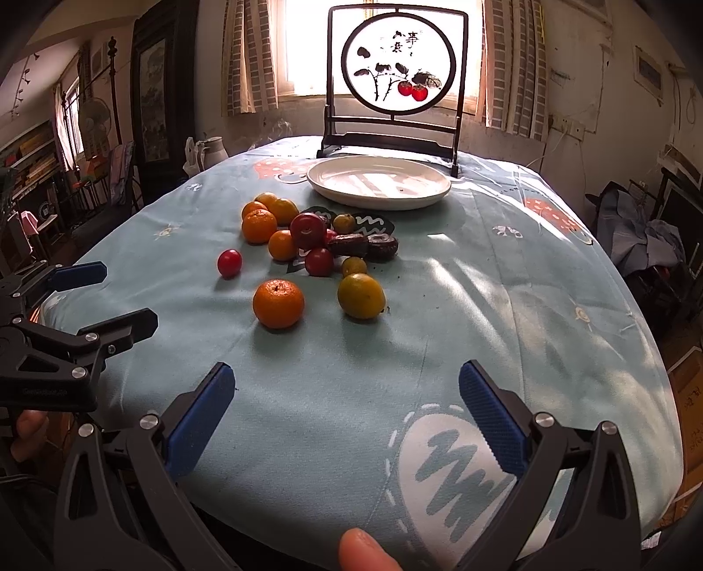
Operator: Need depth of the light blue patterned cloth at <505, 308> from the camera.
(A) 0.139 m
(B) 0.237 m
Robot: (B)
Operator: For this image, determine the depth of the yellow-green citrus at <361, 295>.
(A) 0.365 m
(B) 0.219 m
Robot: (B)
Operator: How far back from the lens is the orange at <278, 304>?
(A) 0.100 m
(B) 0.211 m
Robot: (B)
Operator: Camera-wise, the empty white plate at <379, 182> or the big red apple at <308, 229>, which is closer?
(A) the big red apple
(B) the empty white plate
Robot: (A)
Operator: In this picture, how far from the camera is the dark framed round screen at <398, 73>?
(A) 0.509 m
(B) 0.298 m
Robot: (A)
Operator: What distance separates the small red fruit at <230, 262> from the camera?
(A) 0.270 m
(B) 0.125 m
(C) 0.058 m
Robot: (A)
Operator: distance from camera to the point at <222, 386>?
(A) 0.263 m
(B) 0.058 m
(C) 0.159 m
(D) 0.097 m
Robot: (D)
